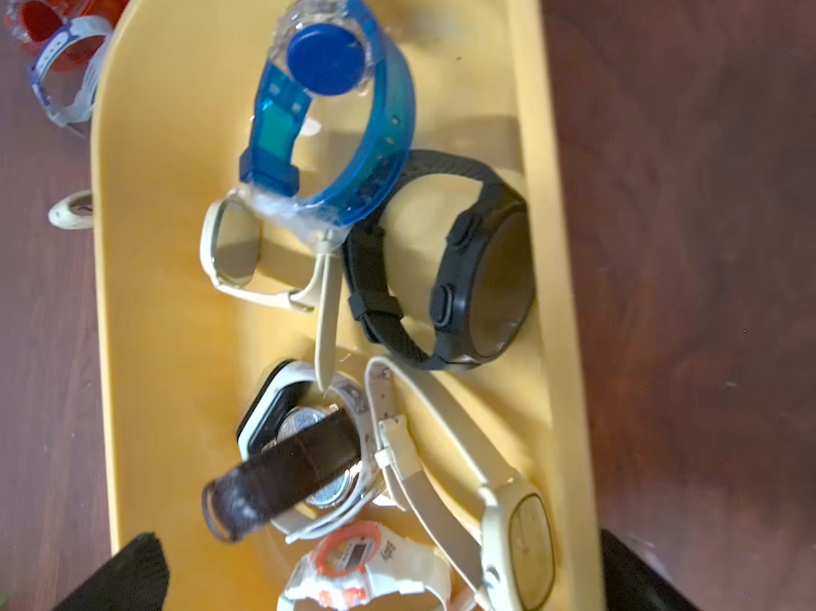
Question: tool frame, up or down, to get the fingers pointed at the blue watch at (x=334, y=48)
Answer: Up.

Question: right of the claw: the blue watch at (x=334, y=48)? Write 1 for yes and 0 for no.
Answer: 0

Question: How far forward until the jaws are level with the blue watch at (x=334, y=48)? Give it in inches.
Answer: Roughly 4.0 in.

